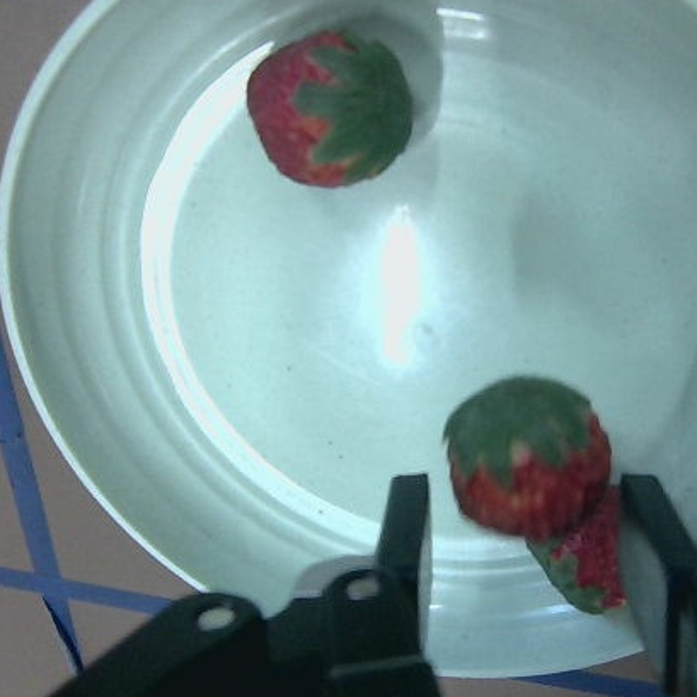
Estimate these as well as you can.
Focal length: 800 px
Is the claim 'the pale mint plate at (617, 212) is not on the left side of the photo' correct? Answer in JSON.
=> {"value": "yes"}
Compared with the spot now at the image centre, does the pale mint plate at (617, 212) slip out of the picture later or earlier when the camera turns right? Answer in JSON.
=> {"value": "later"}
